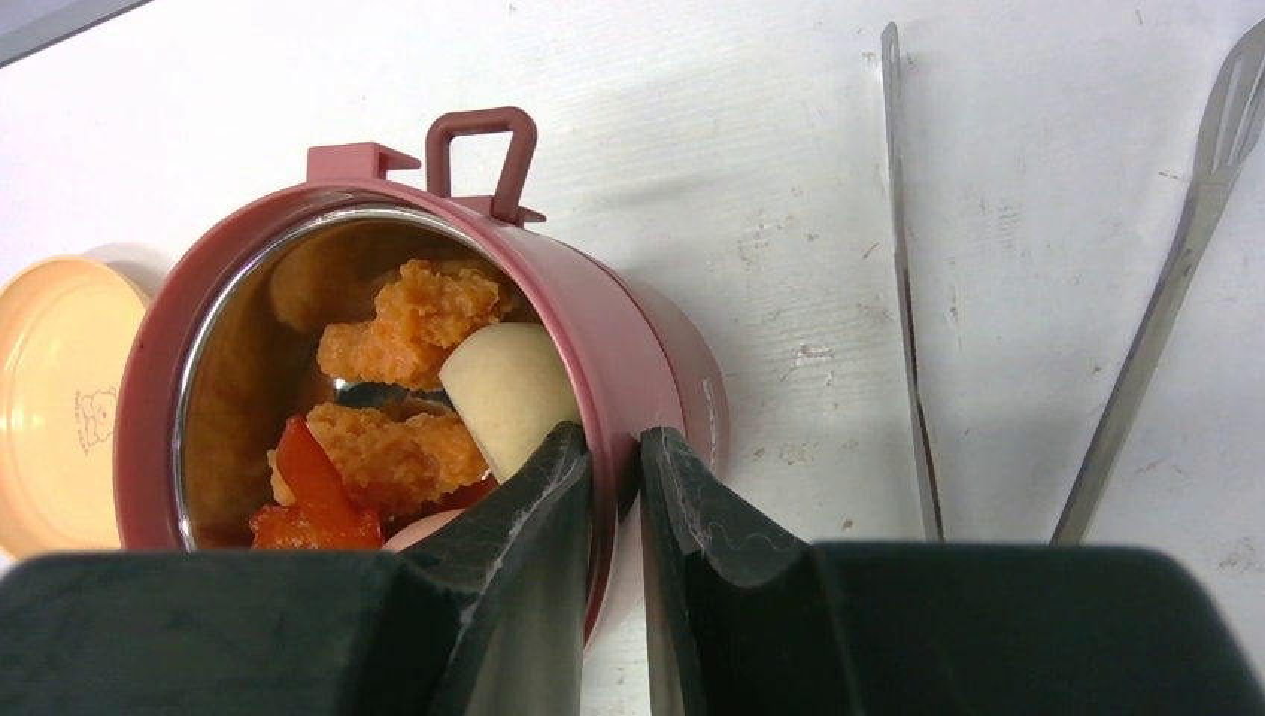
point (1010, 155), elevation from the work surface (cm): 0
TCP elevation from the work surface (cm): 15
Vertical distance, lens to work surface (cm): 29
